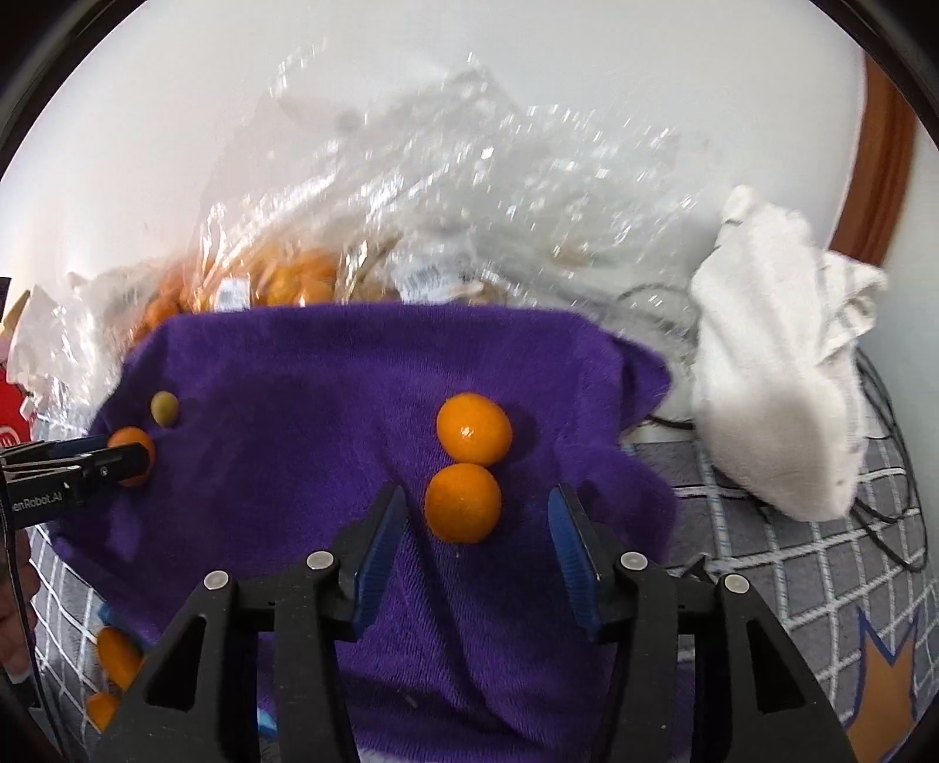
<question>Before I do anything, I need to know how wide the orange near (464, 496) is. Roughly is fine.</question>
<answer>0.03 m.</answer>
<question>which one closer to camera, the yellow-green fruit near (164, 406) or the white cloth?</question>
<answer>The white cloth.</answer>
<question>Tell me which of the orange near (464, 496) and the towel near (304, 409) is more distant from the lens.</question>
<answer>The towel.</answer>
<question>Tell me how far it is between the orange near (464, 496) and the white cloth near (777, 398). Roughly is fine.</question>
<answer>0.15 m.</answer>
